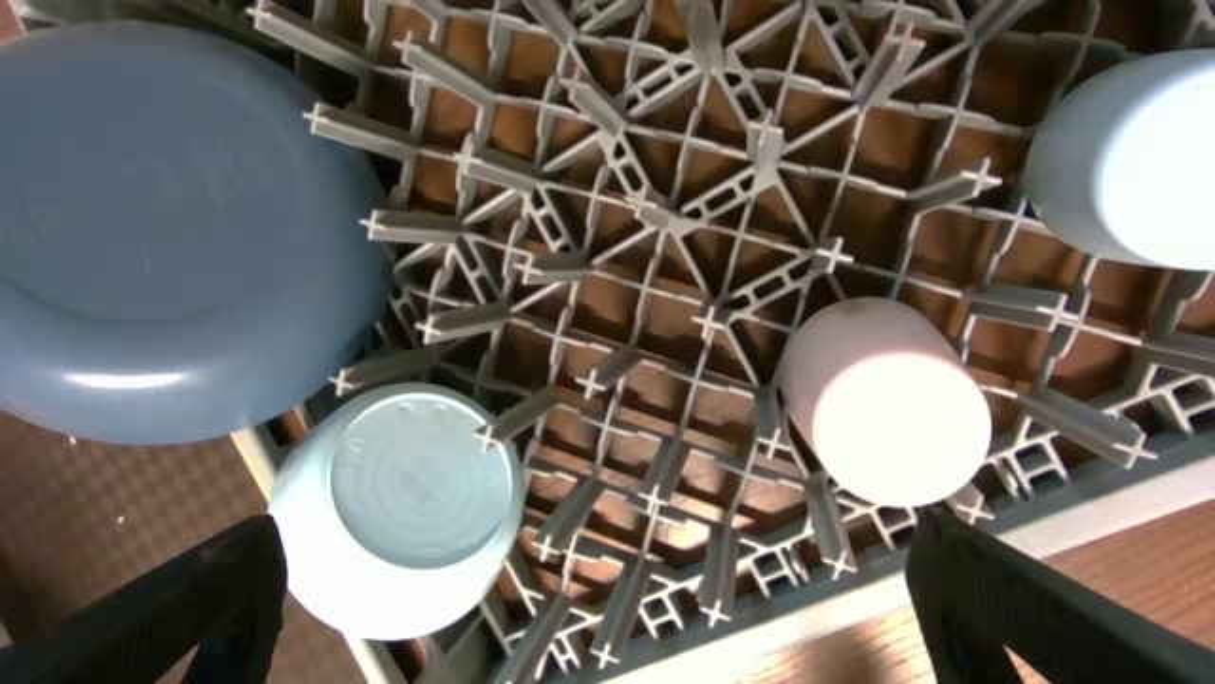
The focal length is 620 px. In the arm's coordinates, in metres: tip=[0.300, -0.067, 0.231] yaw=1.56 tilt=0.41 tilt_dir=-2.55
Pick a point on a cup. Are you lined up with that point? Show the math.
Cup: pixel (883, 398)
Where the gripper would land: (710, 365)
Error right in the picture ≈ 0.065 m
Error up in the picture ≈ 0.005 m (as if seen from straight overhead; perspective puts the point's pixel below the landing spot)
Picture right, in the arm's axes = (cos(yaw), sin(yaw)) = (cos(1.56), sin(1.56)) = (0.011, 1.000)
Picture up, in the arm's axes = (-sin(yaw), cos(yaw)) = (-1.000, 0.011)
Move = error right × picture right + error up × picture up = 0.065 × (0.011, 1.000) + 0.005 × (-1.000, 0.011) = (-0.004, 0.065) m
Goal = tip + move = (0.300, -0.067) + (-0.004, 0.065) = (0.296, -0.002) m
Distance to move = √((-0.004)² + 0.065²) = 0.065 m
Lined up (within 0.02 m)? 0.065 ≥ 0.02, so no
